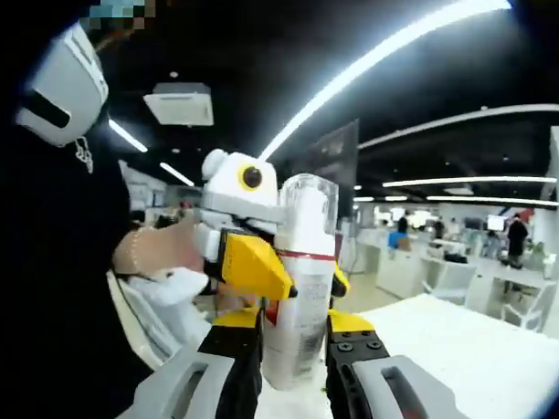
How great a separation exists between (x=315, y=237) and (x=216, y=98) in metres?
3.170

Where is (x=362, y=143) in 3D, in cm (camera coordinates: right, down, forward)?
(167.5, -138.4, 356.8)

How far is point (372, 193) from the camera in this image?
5.419 meters

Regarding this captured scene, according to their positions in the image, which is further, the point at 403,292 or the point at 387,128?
the point at 387,128

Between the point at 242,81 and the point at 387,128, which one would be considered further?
the point at 387,128

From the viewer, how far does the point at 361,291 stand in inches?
106.16

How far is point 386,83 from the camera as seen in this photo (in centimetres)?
181.7

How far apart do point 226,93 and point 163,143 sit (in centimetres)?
278.5

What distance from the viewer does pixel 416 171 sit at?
159.83 inches

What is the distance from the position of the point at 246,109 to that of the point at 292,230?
3315 millimetres

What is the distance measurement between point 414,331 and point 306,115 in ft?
8.841

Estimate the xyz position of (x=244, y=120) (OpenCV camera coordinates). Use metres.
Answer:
(-0.664, -1.626, 3.247)

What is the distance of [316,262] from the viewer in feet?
0.293

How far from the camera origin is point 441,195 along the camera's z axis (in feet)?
14.246

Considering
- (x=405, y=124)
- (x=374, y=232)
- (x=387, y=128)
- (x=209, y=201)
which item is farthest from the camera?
(x=374, y=232)

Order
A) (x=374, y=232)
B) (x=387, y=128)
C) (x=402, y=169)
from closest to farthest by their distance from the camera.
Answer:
(x=387, y=128)
(x=374, y=232)
(x=402, y=169)

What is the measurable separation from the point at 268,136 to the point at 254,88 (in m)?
1.521

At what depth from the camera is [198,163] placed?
5443 mm

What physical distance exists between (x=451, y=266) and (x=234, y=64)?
124.71 inches

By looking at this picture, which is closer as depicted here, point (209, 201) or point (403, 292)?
point (209, 201)

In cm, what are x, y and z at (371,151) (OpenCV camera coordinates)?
(200.0, -132.7, 379.9)

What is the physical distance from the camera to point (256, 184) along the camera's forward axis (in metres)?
0.198

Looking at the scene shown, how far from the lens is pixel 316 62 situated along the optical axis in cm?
174.3
